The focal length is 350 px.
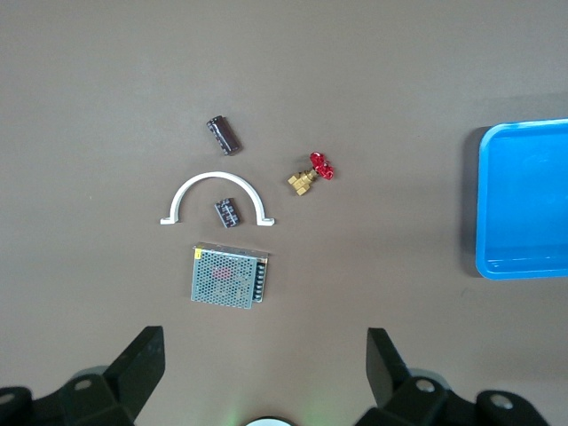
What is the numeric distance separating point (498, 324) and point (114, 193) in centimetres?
75.0

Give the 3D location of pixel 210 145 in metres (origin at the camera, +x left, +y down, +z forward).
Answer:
(0.132, -0.123, 0.598)

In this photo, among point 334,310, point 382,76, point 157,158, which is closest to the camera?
point 382,76

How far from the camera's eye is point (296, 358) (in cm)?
67.2

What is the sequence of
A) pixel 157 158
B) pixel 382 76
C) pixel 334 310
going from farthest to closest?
pixel 334 310, pixel 157 158, pixel 382 76

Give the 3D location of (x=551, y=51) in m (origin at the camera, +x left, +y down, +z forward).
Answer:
(-0.422, -0.263, 0.545)

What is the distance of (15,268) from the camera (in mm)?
659

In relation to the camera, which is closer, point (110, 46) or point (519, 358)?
point (110, 46)

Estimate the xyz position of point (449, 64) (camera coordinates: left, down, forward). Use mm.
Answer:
(-265, -248, 555)

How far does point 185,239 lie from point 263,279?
0.162 metres

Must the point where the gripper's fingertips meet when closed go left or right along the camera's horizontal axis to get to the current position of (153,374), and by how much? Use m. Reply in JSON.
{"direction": "left", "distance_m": 0.045}

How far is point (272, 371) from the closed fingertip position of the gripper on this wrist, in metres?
0.571

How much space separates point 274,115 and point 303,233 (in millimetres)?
212

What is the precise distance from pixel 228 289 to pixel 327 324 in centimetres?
20.1

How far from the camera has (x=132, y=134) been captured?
0.599 metres

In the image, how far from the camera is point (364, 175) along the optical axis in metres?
0.596

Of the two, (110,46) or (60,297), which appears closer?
(110,46)

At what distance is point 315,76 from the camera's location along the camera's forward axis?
0.568 metres

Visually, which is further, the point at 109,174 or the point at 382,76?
the point at 109,174

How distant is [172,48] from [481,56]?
1.657ft

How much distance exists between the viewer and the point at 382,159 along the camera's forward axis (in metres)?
0.590

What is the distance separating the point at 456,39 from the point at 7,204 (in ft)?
2.752

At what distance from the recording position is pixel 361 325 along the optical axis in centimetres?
65.2

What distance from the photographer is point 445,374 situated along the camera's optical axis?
0.664 meters

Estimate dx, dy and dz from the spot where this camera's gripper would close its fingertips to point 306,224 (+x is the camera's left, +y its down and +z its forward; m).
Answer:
(-0.046, -0.047, 0.454)

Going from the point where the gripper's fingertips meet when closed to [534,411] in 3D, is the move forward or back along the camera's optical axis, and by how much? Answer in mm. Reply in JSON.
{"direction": "back", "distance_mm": 70}

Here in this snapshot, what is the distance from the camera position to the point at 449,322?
0.643 meters
